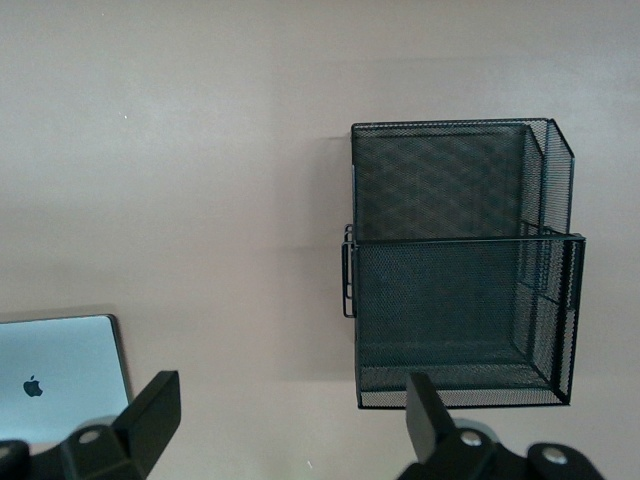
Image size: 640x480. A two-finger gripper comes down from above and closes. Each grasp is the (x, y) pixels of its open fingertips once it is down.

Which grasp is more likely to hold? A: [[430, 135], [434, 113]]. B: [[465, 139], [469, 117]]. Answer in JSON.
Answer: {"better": "A", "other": "off_balance"}

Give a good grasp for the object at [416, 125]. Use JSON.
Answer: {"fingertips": [[439, 113], [439, 135]]}

